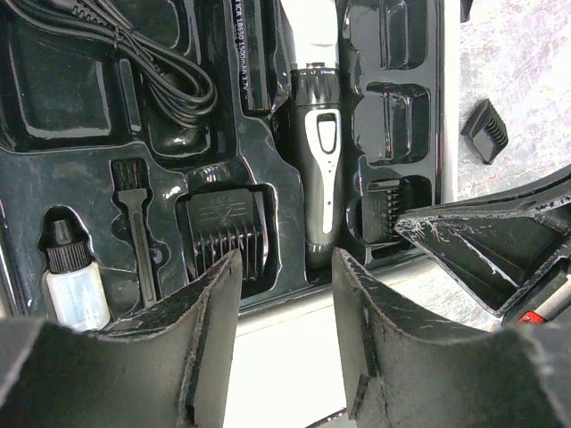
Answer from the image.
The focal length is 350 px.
what depth is the point at (324,122) at
(Unit: meters) Just the number.
=> 0.202
Is the point at (139,267) more than 0.3 m from where the picture was taken?
=> no
Depth order question: does the point at (113,298) come after the point at (222,328) going away from the camera?
=> yes
is the camera less than 0.083 m away from the point at (525,196)
=> no
